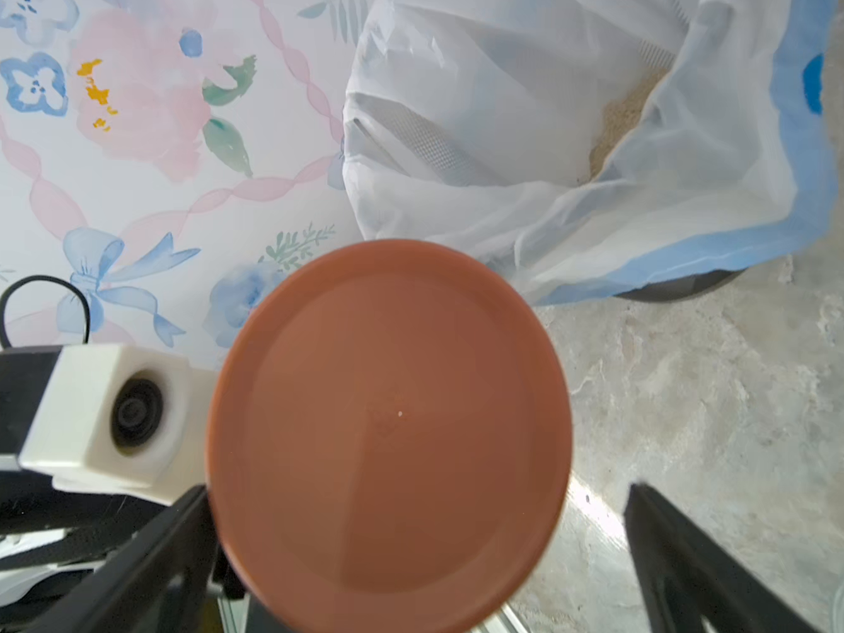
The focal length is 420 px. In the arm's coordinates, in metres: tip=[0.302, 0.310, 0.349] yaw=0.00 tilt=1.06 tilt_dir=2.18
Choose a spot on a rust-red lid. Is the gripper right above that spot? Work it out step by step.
Rust-red lid: pixel (389, 427)
Where the gripper would land: (750, 451)
Error right in the image ~ 0.002 m
Error up in the image ~ 0.016 m
Image right, in the arm's axes = (cos(yaw), sin(yaw)) = (cos(0.00), sin(0.00)) = (1.000, 0.000)
Image up, in the arm's axes = (-sin(yaw), cos(yaw)) = (0.000, 1.000)
Move = error right * image right + error up * image up = 0.002 * (1.000, 0.000) + 0.016 * (0.000, 1.000) = (0.002, 0.016) m
New position = tip + move = (0.302, 0.310) + (0.002, 0.016) = (0.304, 0.326) m
Length of the move = sqrt(0.002**2 + 0.016**2) = 0.016 m
Lined up (within 0.02 m)? 0.016 < 0.02, so yes
